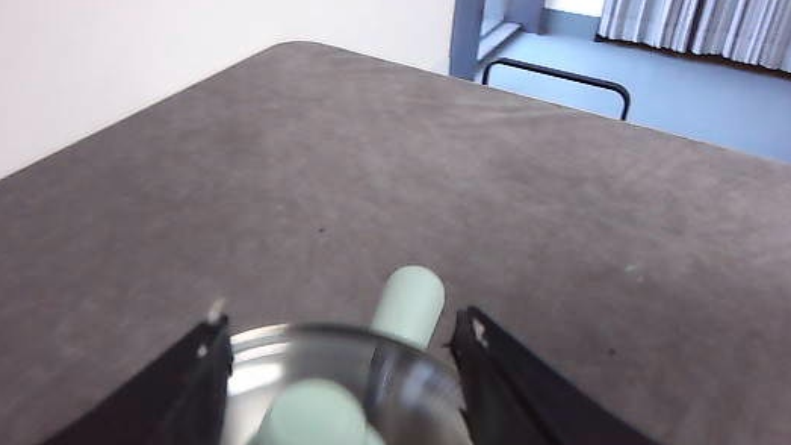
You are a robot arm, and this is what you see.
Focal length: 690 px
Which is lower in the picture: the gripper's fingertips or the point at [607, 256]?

the gripper's fingertips

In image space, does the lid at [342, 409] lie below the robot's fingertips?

yes

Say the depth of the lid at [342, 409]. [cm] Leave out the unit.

20.3

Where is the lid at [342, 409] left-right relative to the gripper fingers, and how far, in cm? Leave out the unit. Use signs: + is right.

-0.2

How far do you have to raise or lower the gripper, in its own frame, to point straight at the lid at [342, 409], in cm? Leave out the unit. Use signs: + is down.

6.7

